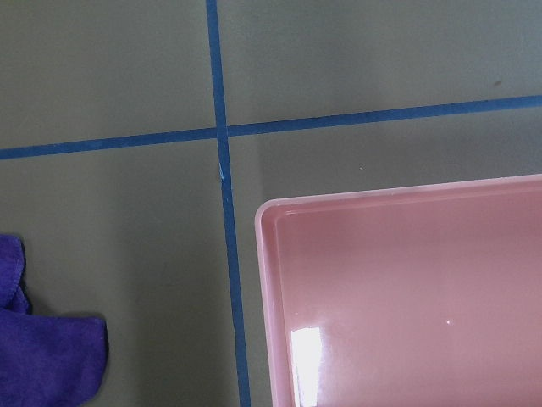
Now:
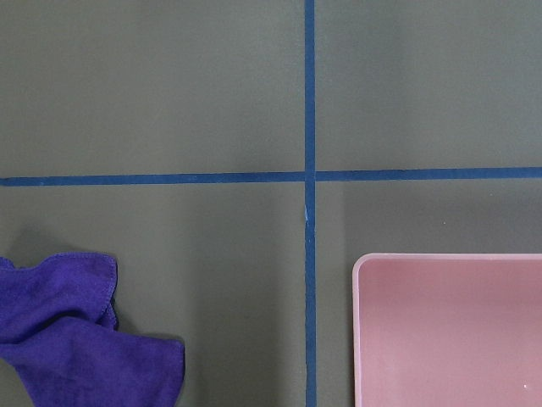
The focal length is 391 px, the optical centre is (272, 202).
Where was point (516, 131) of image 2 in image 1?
[426, 68]
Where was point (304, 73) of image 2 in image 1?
[207, 21]
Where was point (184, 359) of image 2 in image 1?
[105, 336]
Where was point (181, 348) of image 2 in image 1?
[101, 324]
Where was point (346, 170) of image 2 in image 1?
[259, 122]
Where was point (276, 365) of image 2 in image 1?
[203, 330]
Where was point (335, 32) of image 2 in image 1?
out of view
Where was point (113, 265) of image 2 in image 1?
[18, 246]
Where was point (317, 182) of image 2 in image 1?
[230, 138]
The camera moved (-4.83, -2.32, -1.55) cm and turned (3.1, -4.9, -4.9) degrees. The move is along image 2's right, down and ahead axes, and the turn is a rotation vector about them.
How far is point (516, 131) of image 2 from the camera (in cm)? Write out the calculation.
Same point in image 1: (426, 68)
Lens distortion: small
Corrected for the turn = (426, 68) rotated by (-3.1, 4.9, 4.9) degrees = (474, 102)
Disparity in x = 474 - 516 = -42 px
Pixels from centre = 474 - 272 = 202 px
Depth = (focal length * move right - pixels from centre * move ahead) / disparity = (391 * (-4.83) - 202 * (-1.55)) / (-42) = (-1888.53 - (-313.1)) / (-42) = -1575.43 / (-42) = 37.5 cm
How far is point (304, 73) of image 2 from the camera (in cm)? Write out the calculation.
Same point in image 1: (207, 21)
Lens distortion: small
Corrected for the turn = (207, 21) rotated by (-3.1, 4.9, 4.9) degrees = (256, 44)
Disparity in x = 256 - 304 = -48 px
Pixels from centre = 256 - 272 = -16 px
Depth = (focal length * move right - pixels from centre * move ahead) / disparity = (391 * (-4.83) - (-16) * (-1.55)) / (-48) = (-1888.53 - 24.8) / (-48) = -1913.33 / (-48) = 39.9 cm
